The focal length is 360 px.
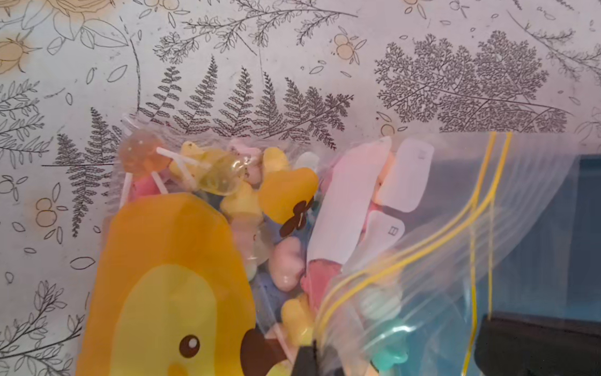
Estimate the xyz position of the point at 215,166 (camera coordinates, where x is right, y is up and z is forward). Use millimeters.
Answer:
(-41, 10, 176)

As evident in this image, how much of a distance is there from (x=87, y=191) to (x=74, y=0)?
100mm

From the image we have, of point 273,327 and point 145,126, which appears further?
point 145,126

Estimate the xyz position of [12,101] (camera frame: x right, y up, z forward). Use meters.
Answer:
(-0.143, 0.041, 0.185)

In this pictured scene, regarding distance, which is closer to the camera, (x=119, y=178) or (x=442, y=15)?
(x=119, y=178)

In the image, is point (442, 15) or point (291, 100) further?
point (442, 15)

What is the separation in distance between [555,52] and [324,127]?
0.554 ft

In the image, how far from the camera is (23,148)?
0.599 feet

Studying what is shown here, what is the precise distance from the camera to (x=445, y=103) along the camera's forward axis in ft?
0.694

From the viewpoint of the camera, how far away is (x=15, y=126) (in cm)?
18.4

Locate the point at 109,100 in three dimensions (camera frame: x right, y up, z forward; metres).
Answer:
(-0.099, 0.043, 0.190)

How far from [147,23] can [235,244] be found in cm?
12.7

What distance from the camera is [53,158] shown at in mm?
183

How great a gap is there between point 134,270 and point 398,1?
8.00 inches

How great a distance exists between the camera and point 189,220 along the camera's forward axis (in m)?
0.160

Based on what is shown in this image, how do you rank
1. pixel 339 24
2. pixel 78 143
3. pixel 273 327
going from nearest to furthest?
1. pixel 273 327
2. pixel 78 143
3. pixel 339 24

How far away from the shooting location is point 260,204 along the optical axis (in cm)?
17.1

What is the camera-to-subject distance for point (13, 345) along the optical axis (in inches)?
6.72

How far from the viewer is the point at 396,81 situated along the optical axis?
0.690ft

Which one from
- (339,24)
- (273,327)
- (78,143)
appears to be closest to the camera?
(273,327)

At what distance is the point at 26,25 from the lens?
192mm

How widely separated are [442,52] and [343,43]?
0.211 ft

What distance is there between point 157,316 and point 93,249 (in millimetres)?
54
